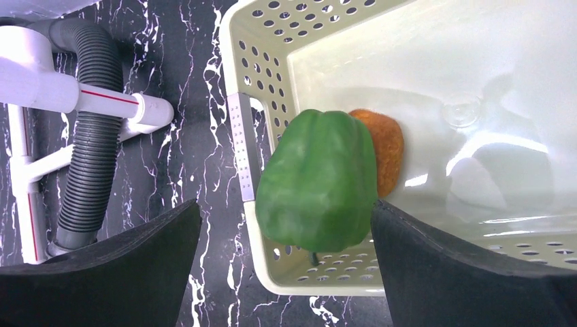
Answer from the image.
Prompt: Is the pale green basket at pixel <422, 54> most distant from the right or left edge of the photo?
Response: left

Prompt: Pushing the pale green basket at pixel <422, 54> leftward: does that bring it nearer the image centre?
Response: yes

